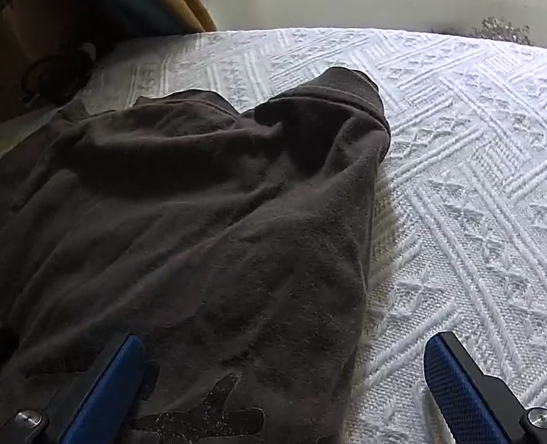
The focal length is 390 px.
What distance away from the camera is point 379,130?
0.151 m

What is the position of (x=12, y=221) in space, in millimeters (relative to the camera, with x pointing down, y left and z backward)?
(-1, 137, -173)

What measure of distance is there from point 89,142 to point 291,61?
162 millimetres

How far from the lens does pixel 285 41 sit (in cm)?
30.7

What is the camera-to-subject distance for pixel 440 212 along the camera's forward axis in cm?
15.5

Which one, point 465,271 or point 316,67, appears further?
point 316,67

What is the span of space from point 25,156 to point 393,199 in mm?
219

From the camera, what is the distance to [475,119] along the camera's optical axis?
0.189 meters

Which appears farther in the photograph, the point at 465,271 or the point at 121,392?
the point at 465,271

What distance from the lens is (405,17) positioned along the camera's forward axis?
146.3 cm

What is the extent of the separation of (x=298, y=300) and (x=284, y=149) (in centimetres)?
7.4

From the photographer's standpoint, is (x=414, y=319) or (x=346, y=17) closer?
(x=414, y=319)

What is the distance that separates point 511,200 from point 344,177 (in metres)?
0.081

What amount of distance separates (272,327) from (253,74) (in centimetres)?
21.9

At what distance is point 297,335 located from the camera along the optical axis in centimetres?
10.8

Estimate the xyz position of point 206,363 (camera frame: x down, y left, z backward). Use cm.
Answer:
(4.3, 2.0, -11.2)

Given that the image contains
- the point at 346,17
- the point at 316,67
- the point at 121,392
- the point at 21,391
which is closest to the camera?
the point at 121,392

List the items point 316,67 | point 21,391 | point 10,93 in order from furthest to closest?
point 10,93, point 316,67, point 21,391

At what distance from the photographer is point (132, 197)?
6.84 inches

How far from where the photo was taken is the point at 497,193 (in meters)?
0.154

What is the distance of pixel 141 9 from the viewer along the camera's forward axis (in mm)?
351

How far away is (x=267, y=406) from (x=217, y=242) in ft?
0.194

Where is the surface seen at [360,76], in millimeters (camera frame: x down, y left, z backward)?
(-69, -40, -173)
